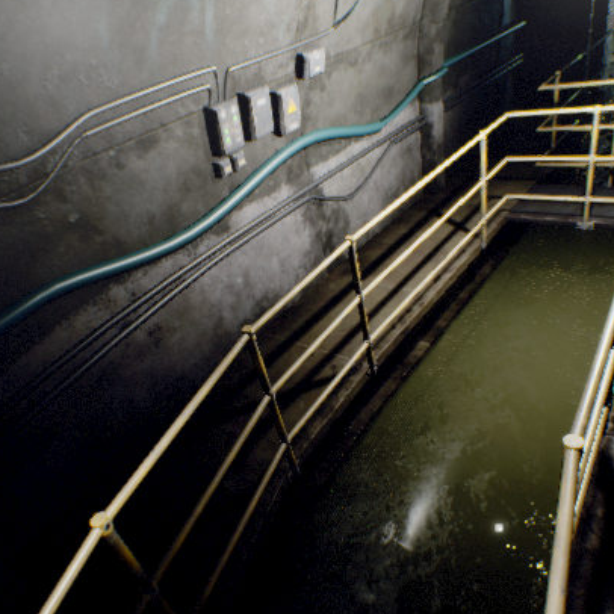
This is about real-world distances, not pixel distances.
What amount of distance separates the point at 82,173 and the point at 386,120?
394 cm

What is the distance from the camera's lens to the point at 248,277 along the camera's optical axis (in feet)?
16.1

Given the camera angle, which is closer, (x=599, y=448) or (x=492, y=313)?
(x=599, y=448)

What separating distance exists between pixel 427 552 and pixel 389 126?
4.96 meters

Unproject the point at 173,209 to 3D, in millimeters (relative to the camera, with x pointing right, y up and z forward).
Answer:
(-1109, 792, 3994)

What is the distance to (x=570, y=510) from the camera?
5.16 ft

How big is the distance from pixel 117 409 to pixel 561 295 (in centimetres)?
545

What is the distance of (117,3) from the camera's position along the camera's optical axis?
2911mm

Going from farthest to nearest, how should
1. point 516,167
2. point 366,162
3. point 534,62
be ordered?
point 534,62
point 516,167
point 366,162

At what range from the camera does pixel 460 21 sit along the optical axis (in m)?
7.15

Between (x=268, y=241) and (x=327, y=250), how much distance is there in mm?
1042

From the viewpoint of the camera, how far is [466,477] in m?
4.29

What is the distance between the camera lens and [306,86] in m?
4.93

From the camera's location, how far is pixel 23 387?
3.01 m

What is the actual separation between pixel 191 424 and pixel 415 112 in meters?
5.14

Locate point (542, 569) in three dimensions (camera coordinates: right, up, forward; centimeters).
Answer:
(172, -193, 352)

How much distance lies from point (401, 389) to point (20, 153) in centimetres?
400

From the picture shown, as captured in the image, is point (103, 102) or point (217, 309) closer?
point (103, 102)

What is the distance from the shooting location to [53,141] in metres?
2.83

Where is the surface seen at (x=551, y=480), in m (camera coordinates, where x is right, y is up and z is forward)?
(2.07, -1.48, 4.11)

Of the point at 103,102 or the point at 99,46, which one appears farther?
the point at 103,102

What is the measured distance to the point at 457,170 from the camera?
8.05 m

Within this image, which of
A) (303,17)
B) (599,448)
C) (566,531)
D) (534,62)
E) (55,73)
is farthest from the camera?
(534,62)
